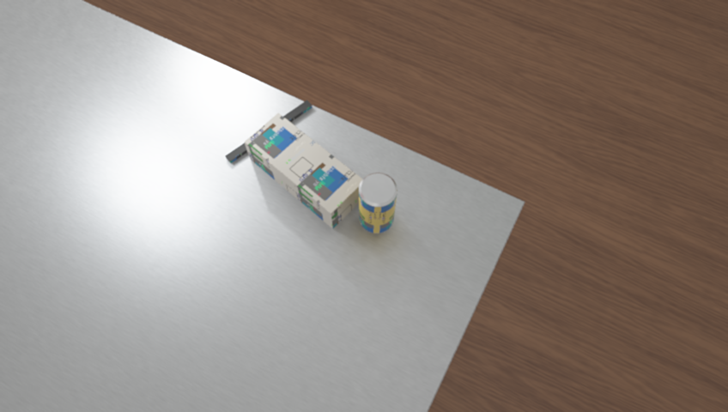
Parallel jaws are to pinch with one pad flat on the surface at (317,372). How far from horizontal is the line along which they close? 90°.
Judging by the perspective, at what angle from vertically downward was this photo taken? 26°.
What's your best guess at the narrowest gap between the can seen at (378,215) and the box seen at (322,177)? 0.013 metres.
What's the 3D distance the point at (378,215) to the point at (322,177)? 0.133 metres.
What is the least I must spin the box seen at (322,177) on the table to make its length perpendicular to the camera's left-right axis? 48°.
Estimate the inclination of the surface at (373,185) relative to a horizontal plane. 0°.
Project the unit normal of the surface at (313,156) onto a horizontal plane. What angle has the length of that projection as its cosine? 90°.
